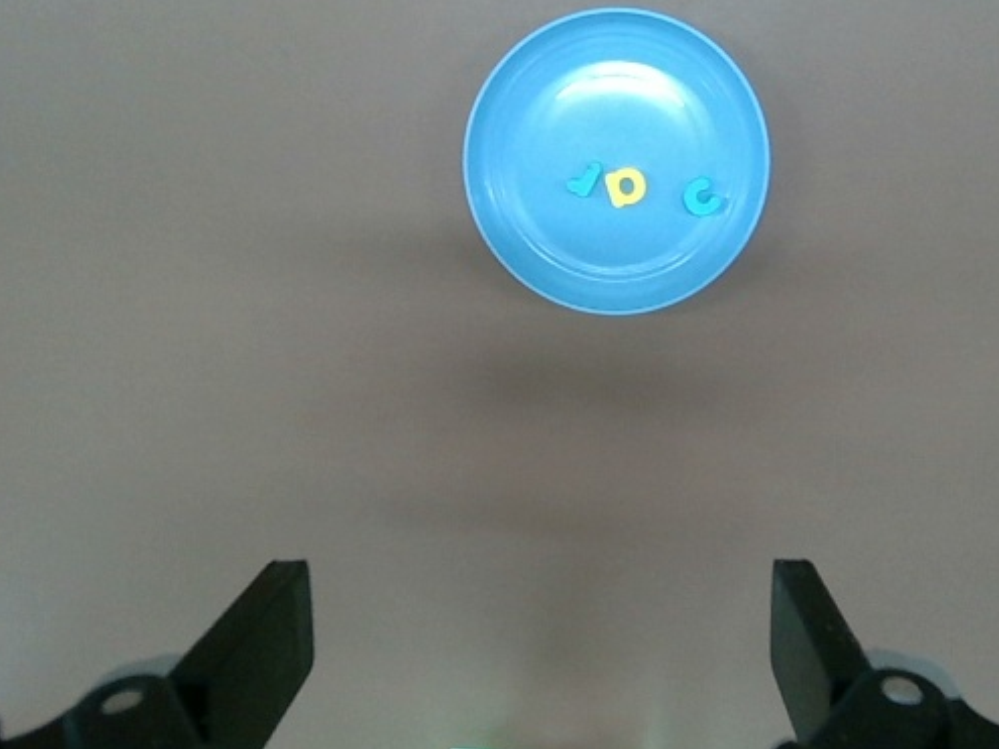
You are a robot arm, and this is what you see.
The true width of the blue plate is 0.196 m.
Looking through the camera, the blue plate is about 0.523 m away.
